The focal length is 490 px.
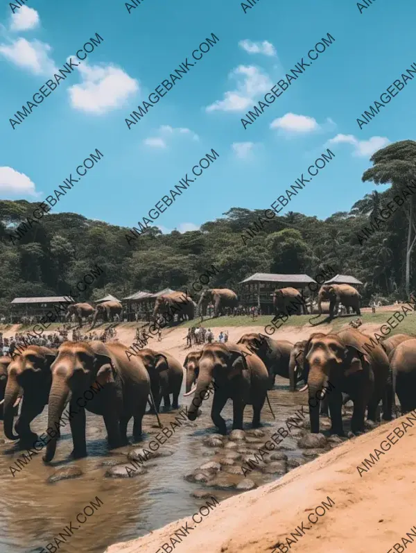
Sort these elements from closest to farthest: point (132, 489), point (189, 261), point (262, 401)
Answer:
1. point (132, 489)
2. point (262, 401)
3. point (189, 261)

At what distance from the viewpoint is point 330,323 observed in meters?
37.1

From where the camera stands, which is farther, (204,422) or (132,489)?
(204,422)

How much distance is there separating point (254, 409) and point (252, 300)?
39.4m

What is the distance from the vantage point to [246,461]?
1105cm

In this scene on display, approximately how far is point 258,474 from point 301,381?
18002 mm

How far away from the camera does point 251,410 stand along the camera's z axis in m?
19.0

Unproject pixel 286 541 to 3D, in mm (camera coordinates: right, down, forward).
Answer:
(784, 2640, 4914)

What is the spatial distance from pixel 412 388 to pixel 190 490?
25.4ft

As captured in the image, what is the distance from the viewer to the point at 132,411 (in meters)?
13.0

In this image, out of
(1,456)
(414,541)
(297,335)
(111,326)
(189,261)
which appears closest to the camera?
(414,541)

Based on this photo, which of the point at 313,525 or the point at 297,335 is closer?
the point at 313,525

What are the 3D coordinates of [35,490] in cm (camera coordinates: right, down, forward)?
(-339, 420, 966)

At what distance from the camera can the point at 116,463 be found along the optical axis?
11.1 m

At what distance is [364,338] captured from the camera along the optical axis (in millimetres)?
14703

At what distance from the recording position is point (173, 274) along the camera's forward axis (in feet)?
247

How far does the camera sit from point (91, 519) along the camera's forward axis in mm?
8281

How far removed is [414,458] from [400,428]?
1.91m

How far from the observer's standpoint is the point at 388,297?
56156 millimetres

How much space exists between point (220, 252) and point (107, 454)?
68.2 meters

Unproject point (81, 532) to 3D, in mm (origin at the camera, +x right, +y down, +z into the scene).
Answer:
(-1992, 4028, 7762)

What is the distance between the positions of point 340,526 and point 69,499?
590cm
